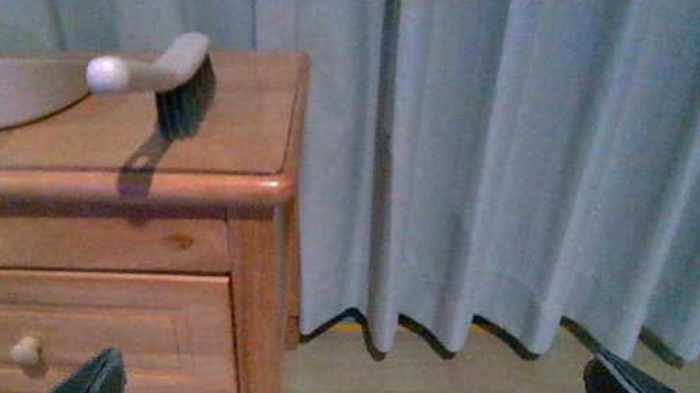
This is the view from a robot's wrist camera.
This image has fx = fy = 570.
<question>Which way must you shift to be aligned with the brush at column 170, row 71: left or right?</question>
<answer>left</answer>
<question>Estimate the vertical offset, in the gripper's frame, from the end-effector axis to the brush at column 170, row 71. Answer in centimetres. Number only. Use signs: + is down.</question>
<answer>3.5</answer>
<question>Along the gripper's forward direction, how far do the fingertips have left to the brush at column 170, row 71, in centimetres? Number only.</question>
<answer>36.8</answer>
